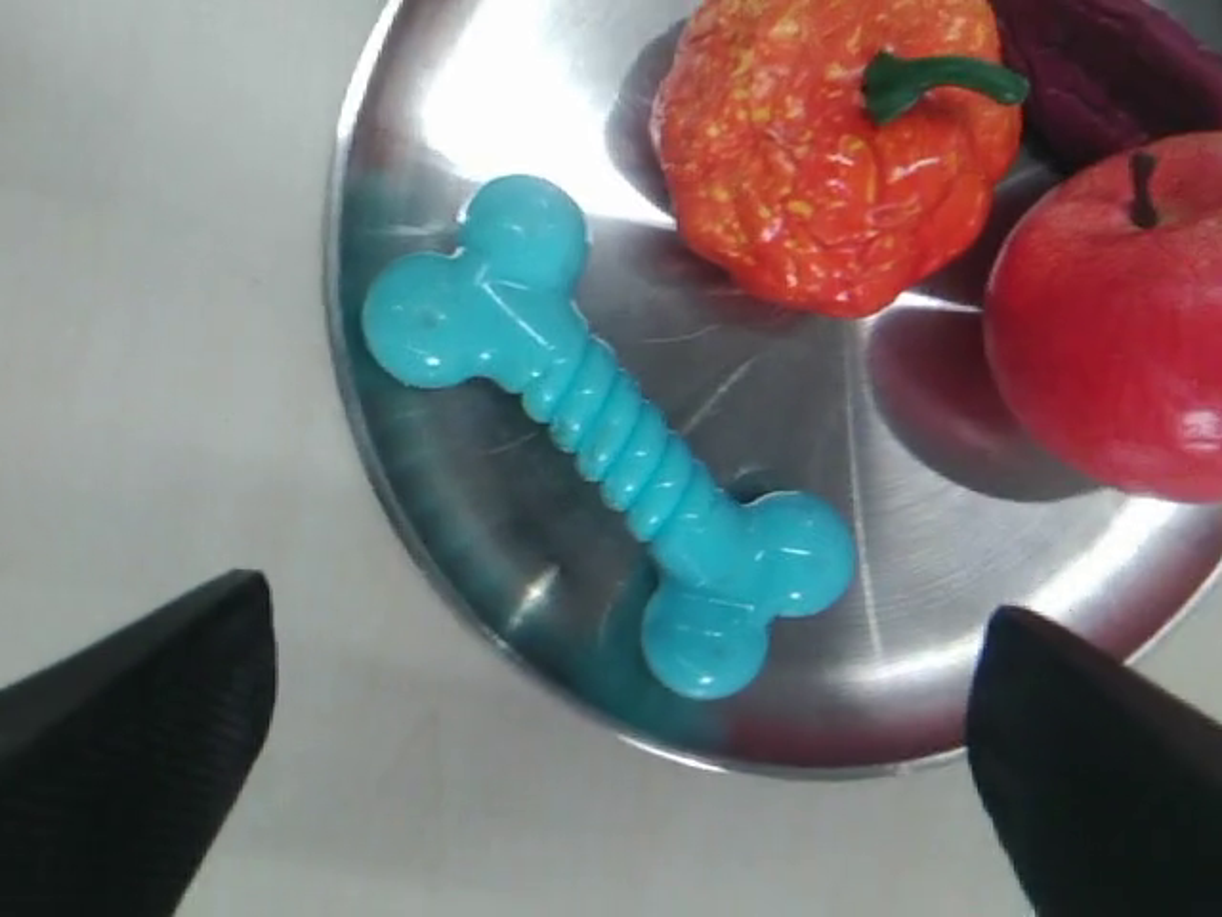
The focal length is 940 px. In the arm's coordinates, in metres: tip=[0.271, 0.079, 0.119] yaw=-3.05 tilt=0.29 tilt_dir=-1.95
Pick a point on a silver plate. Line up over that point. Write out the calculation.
Silver plate: pixel (875, 415)
Where the gripper would land: (542, 500)
Error right in the picture ≈ 0.090 m
Error up in the picture ≈ 0.023 m
Picture right, in the arm's axes = (cos(yaw), sin(yaw)) = (cos(-3.05), sin(-3.05)) = (-0.996, -0.091)
Picture up, in the arm's axes = (-sin(yaw), cos(yaw)) = (0.091, -0.996)
Move = error right × picture right + error up × picture up = 0.090 × (-0.996, -0.091) + 0.023 × (0.091, -0.996) = (-0.088, -0.031) m
Target = tip + move = (0.271, 0.079) + (-0.088, -0.031) = (0.183, 0.048) m
Length of the move = √((-0.088)² + (-0.031)²) = 0.093 m
Lined up to begin with (within 0.02 m)? 0.093 ≥ 0.02, so no
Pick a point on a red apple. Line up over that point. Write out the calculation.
Red apple: pixel (1104, 285)
Where the gripper would land: (542, 500)
Error right in the picture ≈ 0.114 m
Error up in the picture ≈ 0.056 m
Picture right, in the arm's axes = (cos(yaw), sin(yaw)) = (cos(-3.05), sin(-3.05)) = (-0.996, -0.091)
Picture up, in the arm's axes = (-sin(yaw), cos(yaw)) = (0.091, -0.996)
Move = error right × picture right + error up × picture up = 0.114 × (-0.996, -0.091) + 0.056 × (0.091, -0.996) = (-0.108, -0.066) m
Target = tip + move = (0.271, 0.079) + (-0.108, -0.066) = (0.163, 0.013) m
Length of the move = √((-0.108)² + (-0.066)²) = 0.127 m
Lined up to begin with (within 0.02 m)? 0.127 ≥ 0.02, so no
